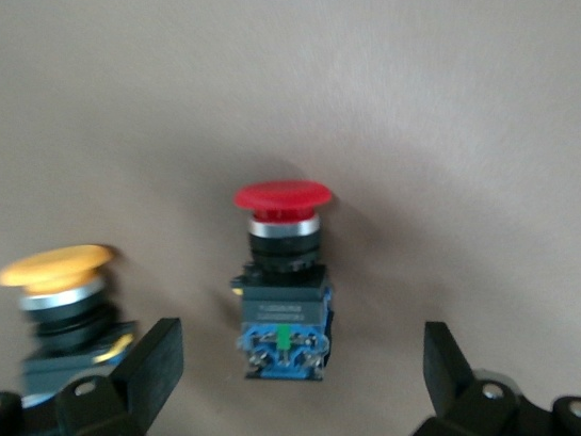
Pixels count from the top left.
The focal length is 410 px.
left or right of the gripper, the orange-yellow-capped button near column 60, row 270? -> left
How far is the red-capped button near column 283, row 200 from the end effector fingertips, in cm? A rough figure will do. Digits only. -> 5
